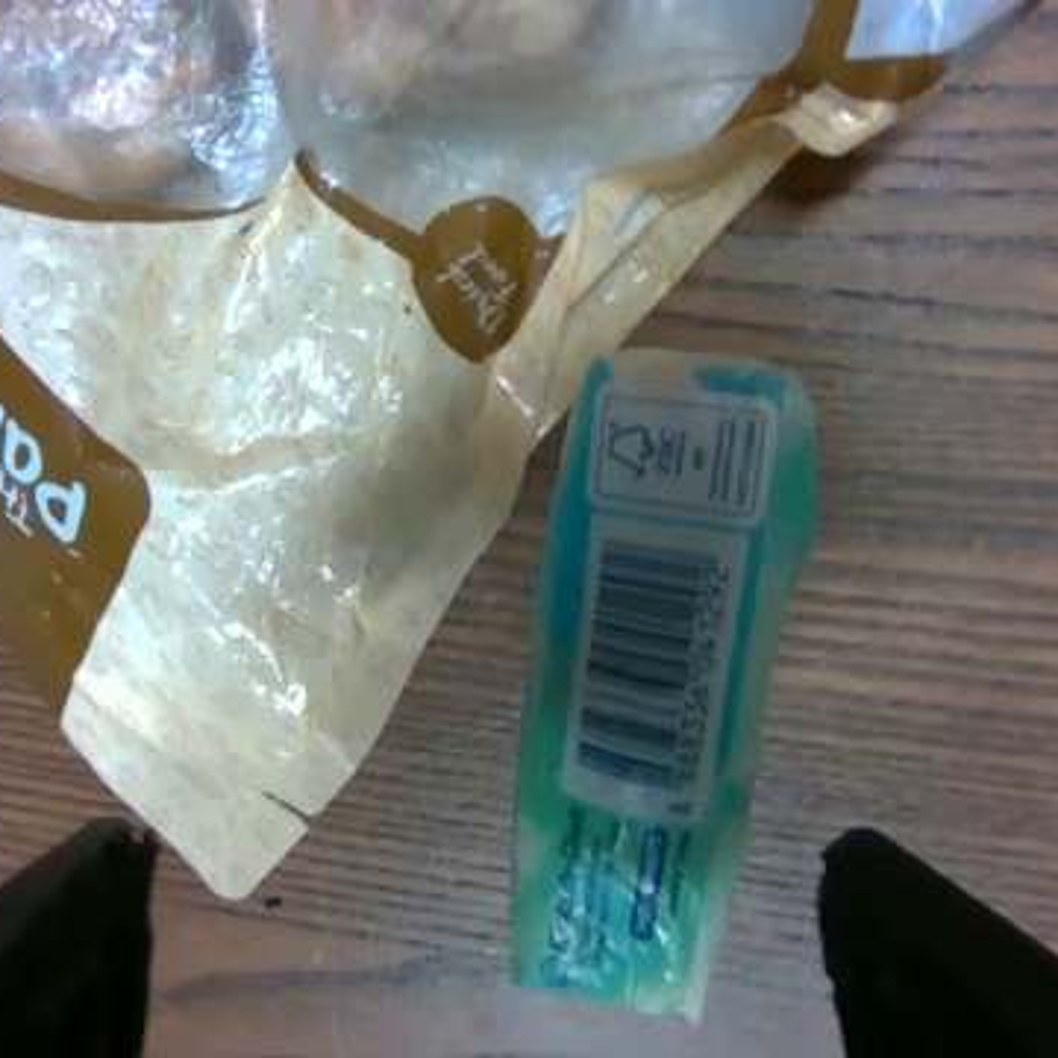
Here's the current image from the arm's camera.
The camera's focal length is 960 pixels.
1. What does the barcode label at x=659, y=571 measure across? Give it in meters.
~0.016 meters
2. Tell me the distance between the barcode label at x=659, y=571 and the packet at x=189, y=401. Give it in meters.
~0.070 meters
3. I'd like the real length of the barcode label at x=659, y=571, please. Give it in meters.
~0.032 meters
